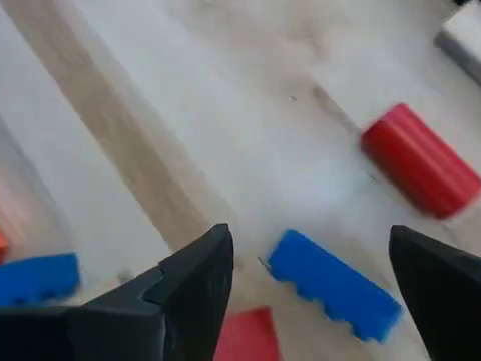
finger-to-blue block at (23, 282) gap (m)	0.180
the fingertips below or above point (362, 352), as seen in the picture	above
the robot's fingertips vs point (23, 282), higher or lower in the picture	higher
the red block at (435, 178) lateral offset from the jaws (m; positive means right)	0.068
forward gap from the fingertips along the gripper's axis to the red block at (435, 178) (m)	0.066
